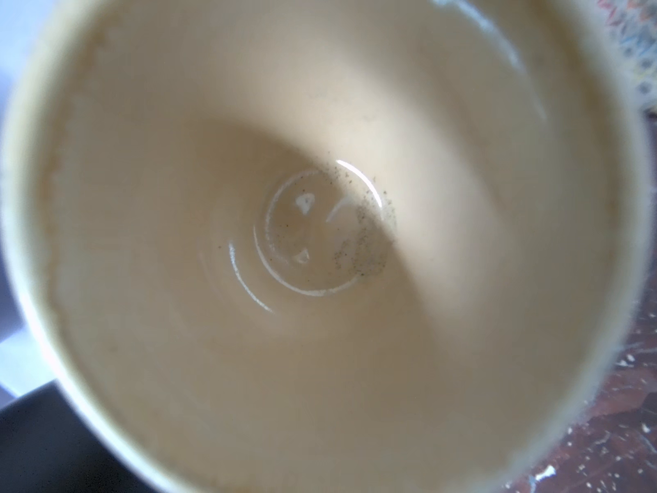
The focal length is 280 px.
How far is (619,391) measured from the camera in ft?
0.473

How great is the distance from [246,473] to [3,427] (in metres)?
0.080

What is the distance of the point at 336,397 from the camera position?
2.60 inches

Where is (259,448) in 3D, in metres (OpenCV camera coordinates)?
(-0.013, 0.035, 0.050)

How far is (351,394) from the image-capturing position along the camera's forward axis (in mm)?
67

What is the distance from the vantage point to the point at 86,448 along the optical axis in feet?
0.233

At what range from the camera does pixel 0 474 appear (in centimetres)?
5.8

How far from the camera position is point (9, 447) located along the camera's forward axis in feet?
0.209

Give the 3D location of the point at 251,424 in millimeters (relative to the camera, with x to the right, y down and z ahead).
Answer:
(-15, 33, 54)

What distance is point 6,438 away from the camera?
65 millimetres

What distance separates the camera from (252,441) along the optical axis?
0.166 feet

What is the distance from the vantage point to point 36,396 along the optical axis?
0.272 ft

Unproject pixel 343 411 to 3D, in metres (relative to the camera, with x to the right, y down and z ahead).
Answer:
(0.003, 0.034, 0.062)

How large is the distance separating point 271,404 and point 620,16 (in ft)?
0.578
